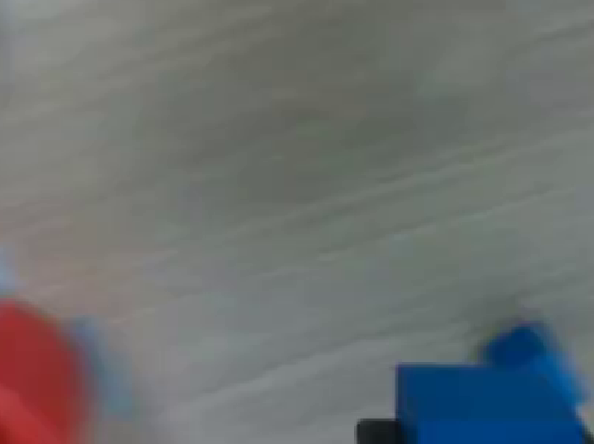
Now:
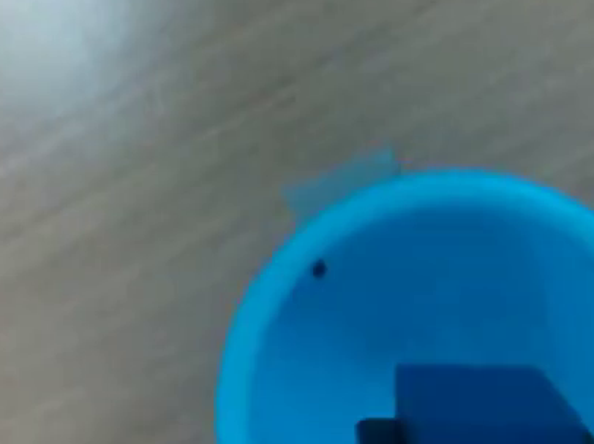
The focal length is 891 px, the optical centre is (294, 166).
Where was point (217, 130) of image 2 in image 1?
out of view
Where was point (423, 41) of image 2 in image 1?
out of view
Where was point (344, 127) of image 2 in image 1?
out of view
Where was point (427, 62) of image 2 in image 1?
out of view
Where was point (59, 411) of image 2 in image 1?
out of view
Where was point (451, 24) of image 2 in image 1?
out of view
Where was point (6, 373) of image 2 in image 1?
out of view
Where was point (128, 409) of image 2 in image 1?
out of view
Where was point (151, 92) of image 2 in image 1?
out of view
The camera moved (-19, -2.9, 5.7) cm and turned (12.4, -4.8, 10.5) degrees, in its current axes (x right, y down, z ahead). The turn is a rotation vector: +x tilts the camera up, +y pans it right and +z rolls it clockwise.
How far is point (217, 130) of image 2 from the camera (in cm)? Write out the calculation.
Match in image 1: out of view, so can't triangulate
Depth ~ 25.7 cm
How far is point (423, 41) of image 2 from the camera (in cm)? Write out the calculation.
Match in image 1: out of view, so can't triangulate
Depth ~ 25.5 cm
